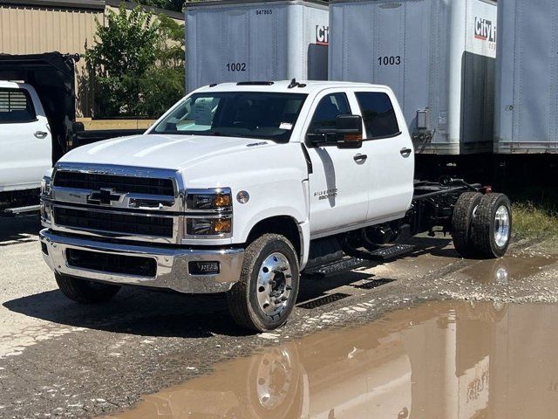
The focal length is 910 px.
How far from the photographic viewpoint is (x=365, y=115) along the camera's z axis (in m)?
9.06

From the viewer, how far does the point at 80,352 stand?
22.6 ft

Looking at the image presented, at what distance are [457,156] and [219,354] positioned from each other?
8.51 metres

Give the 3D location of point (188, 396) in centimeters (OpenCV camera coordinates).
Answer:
(-59, 122, 593)

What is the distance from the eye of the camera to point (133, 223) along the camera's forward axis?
23.4 feet

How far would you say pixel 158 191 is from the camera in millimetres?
7016

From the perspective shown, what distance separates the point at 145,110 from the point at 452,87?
12171 mm

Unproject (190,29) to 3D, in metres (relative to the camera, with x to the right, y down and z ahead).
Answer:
(-1.48, -3.00, 15.14)

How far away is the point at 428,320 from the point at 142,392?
304 cm

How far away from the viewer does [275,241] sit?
7.40 meters

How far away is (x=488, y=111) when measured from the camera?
1417cm

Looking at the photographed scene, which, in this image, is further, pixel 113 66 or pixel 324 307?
pixel 113 66

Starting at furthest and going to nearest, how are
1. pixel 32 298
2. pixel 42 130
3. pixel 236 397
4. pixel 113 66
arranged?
pixel 113 66 > pixel 42 130 > pixel 32 298 > pixel 236 397

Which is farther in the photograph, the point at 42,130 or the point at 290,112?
the point at 42,130

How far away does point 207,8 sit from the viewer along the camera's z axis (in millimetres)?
14914

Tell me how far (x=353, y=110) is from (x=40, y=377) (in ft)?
13.5

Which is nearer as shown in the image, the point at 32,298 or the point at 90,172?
the point at 90,172

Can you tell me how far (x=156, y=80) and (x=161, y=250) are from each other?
17.0 metres

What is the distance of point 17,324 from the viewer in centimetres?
771

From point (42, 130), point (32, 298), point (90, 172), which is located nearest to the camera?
point (90, 172)

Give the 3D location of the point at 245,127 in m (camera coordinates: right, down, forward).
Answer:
(-0.31, -0.75, 8.34)

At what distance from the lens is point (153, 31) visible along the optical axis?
79.7ft

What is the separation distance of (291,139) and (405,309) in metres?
1.94
